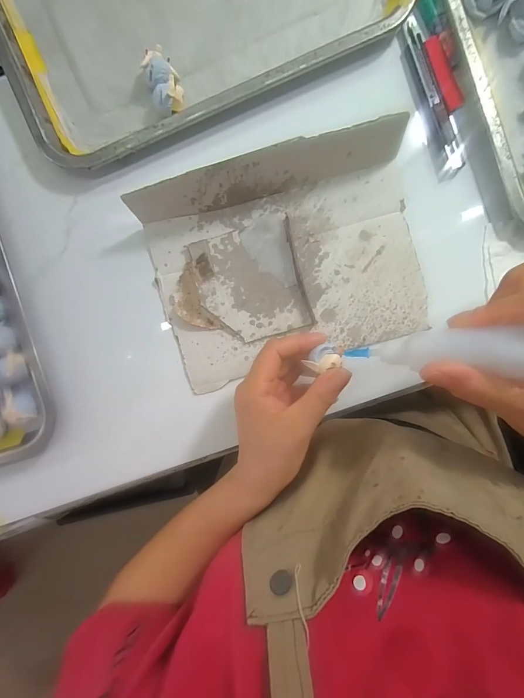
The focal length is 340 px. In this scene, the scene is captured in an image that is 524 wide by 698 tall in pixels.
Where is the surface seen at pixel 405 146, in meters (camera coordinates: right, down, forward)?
(0.130, -0.183, 0.303)

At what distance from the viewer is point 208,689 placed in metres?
0.172

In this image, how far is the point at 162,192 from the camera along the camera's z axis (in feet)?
0.900

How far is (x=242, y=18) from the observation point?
0.304 metres

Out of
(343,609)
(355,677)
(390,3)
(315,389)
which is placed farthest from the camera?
(390,3)

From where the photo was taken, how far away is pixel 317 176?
29.7 centimetres

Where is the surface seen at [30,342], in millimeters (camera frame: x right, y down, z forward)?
(-213, -6, 309)

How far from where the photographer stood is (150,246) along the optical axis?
0.313 meters

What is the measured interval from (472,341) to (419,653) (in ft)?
0.548

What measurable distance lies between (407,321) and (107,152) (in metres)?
0.307

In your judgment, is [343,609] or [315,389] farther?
[315,389]

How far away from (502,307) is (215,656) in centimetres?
24.6

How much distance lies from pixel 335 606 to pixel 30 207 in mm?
397

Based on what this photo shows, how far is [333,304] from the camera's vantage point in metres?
0.310

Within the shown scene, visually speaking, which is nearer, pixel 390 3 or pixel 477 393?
pixel 477 393

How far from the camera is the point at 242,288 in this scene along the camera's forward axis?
1.016ft

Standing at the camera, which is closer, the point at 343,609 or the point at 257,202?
the point at 343,609

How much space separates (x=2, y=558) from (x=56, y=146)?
1274mm

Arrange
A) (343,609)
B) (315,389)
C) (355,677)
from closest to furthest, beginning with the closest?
(355,677), (343,609), (315,389)

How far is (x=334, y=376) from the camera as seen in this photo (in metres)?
0.241

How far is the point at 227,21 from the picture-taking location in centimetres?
30.5

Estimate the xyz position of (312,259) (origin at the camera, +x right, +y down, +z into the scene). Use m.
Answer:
(0.047, -0.082, 0.309)

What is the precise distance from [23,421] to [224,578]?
22.6 centimetres
